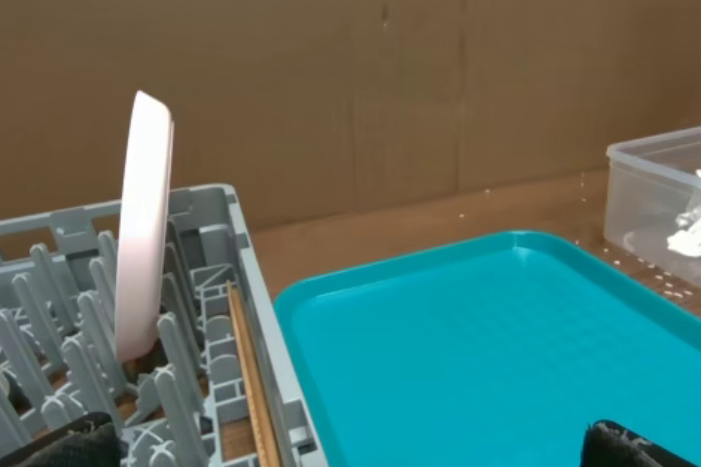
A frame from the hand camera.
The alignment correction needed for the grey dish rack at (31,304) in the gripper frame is 23.8 centimeters to the left and 10.8 centimeters down.
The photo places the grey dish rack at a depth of 35.6 centimeters.
